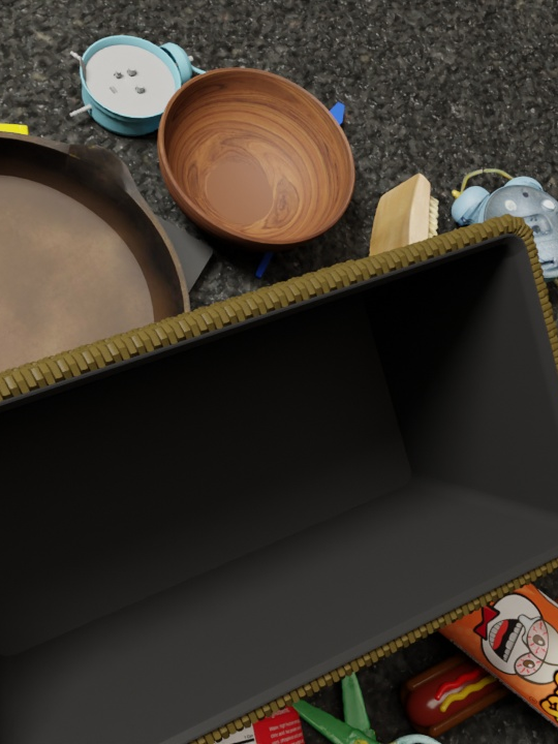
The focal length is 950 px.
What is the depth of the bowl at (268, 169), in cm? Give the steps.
Edge pixels: (159, 158), (354, 158)
True size ≈ 14.7 cm
Size in pixels = 354 - 159 = 195 px
Distance from the camera = focal length * true size / size in pixels = 950 * 14.7 / 195 = 71.6 cm
